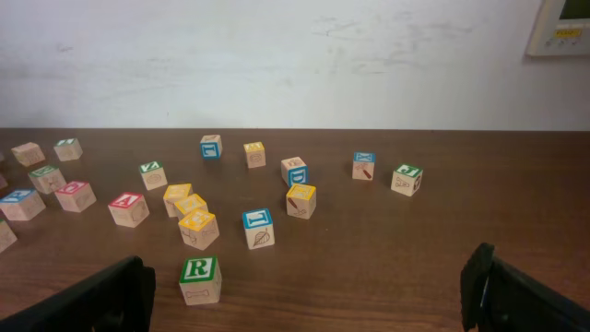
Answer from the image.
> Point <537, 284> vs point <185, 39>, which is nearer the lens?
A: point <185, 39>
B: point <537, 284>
B
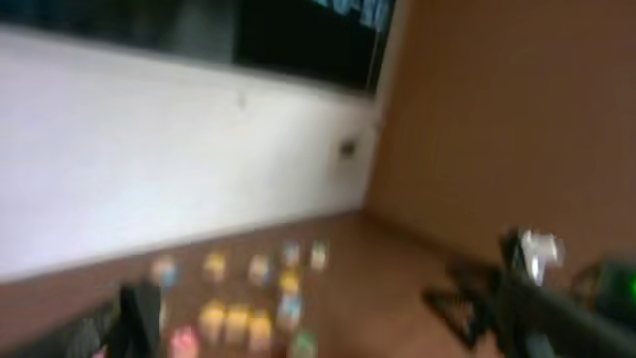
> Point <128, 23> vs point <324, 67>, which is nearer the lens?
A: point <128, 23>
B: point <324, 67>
A
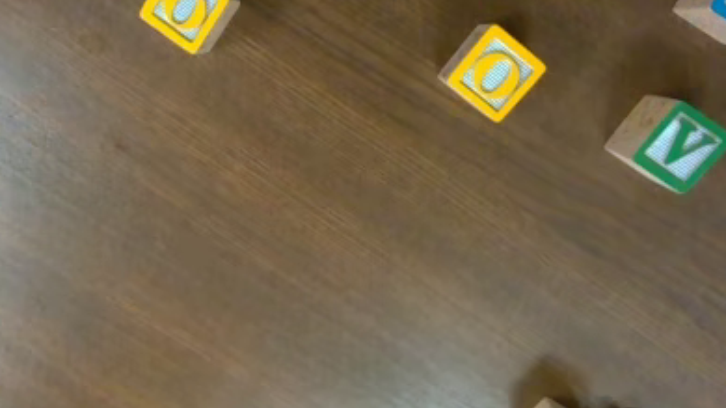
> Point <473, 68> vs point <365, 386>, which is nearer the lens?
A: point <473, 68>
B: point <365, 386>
A
